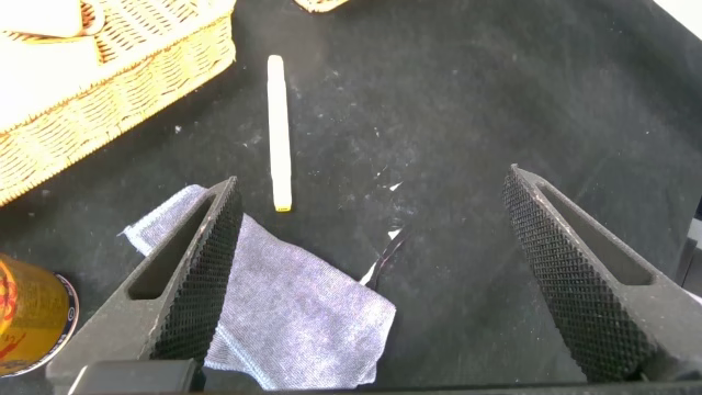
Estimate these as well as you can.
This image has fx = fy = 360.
If I'm looking through this camera, how far away is the cloth @ (296, 307)? [inches] 9.6 in.
Guess how far the surface at (451, 322) is from the lens. [inches] 11.5 in.
I want to know how far the surface at (659, 328) is from the camera. [inches] 2.7 in.
